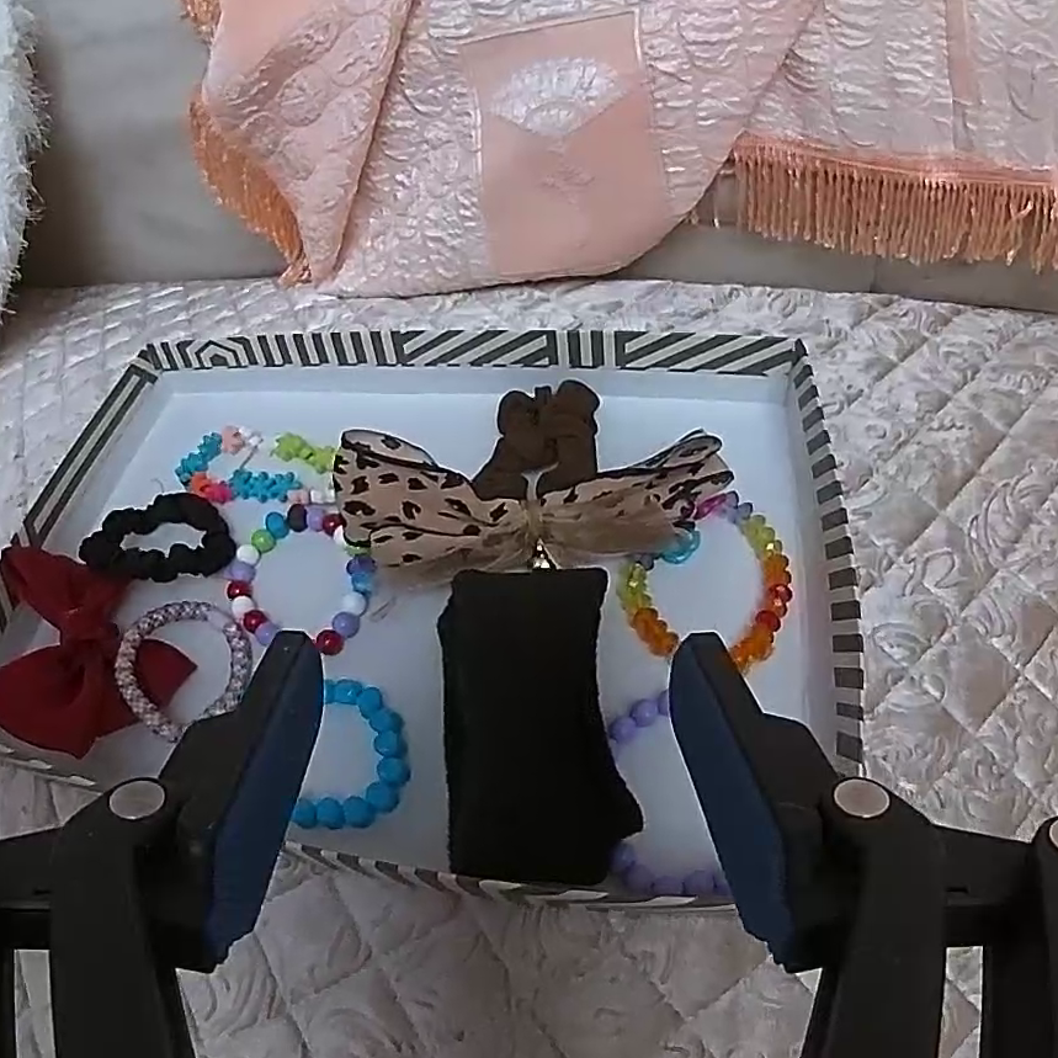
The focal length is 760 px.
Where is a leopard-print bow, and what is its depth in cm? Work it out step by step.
Pixel: (419, 515)
Endpoints: (340, 506), (693, 509)
Apparent size = √((693 - 340)² + (509 - 506)²) = 353 px
Real size ≈ 12.9 cm
Depth = focal length · real size / apparent size = 760 · 12.9 / 353 = 27.8 cm
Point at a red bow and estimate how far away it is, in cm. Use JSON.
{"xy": [57, 698], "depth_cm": 23.8}
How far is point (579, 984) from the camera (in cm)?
17.9
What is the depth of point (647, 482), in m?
0.270
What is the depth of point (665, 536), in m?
0.269
